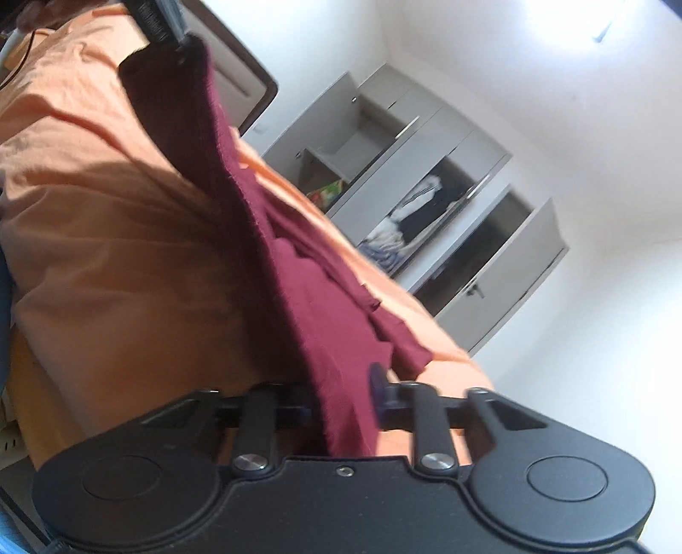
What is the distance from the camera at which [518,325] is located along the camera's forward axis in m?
2.775

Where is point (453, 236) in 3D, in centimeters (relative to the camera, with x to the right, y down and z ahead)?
(105.6, -53.8, 291.0)

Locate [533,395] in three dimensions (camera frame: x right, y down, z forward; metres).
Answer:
(1.461, 0.805, 2.025)

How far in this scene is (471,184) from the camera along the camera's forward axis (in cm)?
287.1

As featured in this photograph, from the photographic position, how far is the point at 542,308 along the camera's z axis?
2.696 metres

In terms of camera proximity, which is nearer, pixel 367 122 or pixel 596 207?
pixel 596 207

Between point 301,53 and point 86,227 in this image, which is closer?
point 86,227

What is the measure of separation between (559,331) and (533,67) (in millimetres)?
2283

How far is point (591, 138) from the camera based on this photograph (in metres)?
1.718

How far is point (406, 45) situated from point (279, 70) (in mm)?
1553

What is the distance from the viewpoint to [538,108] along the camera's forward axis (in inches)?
78.95

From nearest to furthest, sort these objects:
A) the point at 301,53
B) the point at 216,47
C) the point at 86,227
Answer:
the point at 86,227
the point at 216,47
the point at 301,53

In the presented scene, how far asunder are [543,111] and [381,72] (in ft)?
6.050

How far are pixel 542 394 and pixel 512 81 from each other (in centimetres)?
260.1

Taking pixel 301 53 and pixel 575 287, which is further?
pixel 575 287

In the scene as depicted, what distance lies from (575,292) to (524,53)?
229.6 centimetres

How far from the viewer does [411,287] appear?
3.038 metres

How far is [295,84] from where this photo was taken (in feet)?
7.686

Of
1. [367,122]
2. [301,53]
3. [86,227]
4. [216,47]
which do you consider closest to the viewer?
[86,227]

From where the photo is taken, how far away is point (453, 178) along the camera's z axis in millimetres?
3046

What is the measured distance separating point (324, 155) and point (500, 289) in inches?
96.42

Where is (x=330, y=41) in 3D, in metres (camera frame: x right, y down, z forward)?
(-0.135, -2.214, 2.122)

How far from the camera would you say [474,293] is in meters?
2.397
